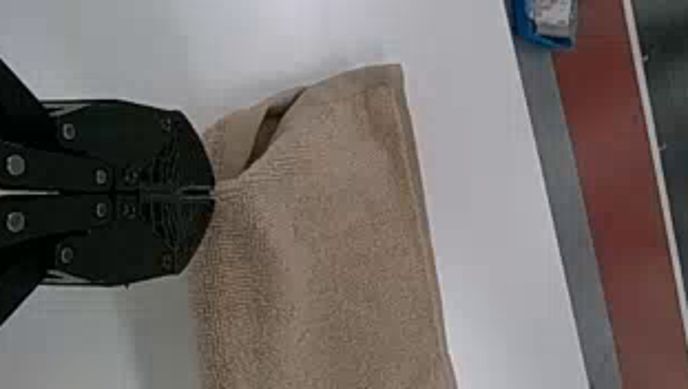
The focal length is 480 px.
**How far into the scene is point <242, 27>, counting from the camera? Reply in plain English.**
By my estimate, point <242, 27> is 26.7 cm from the camera.

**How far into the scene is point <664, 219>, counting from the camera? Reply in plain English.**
By my estimate, point <664, 219> is 262.7 cm from the camera.

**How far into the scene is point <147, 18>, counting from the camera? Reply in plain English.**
By my estimate, point <147, 18> is 23.8 cm from the camera.

